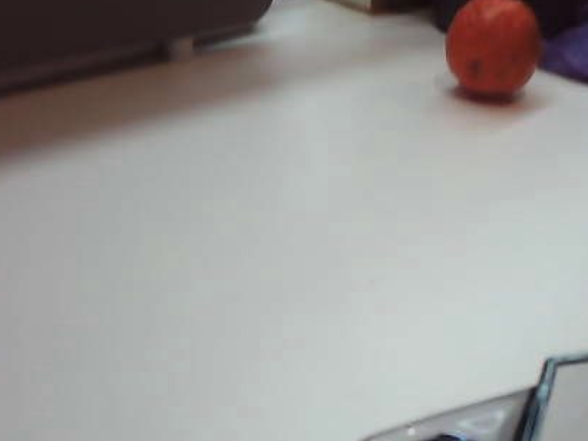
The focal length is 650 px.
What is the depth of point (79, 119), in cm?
46.1
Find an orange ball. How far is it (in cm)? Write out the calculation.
Pixel: (494, 46)
Opposite edges: (445, 46), (541, 46)
Span in pixels = 541 - 445 = 96 px
Physical span: about 7.6 cm
Distance = focal length * physical span / span in pixels = 650 * 7.6 / 96 = 51.5 cm
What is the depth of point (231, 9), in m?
0.576
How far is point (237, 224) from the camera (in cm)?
36.5
